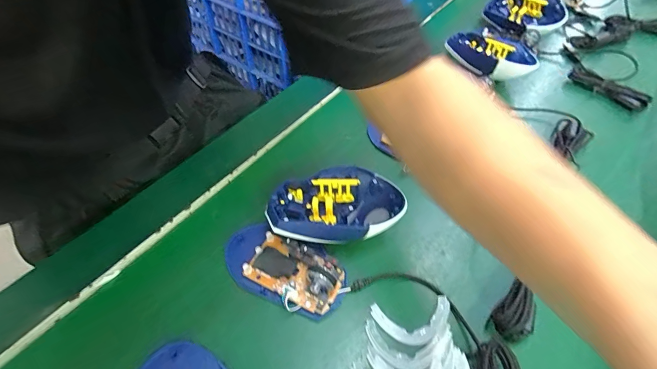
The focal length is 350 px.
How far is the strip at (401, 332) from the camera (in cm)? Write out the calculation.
Edge pixels: (370, 314), (450, 305)
Physical size ≈ 6.4 cm
Apparent size = √((450 - 370)² + (314 - 305)²) = 81 px
Depth = focal length × physical size / apparent size = 350 × 6.4 / 81 = 27.7 cm
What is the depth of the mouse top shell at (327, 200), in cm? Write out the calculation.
Edge pixels: (266, 220), (404, 195)
Physical size ≈ 13.0 cm
Apparent size = √((404 - 266)² + (220 - 195)²) = 140 px
Depth = focal length × physical size / apparent size = 350 × 13.0 / 140 = 32.5 cm
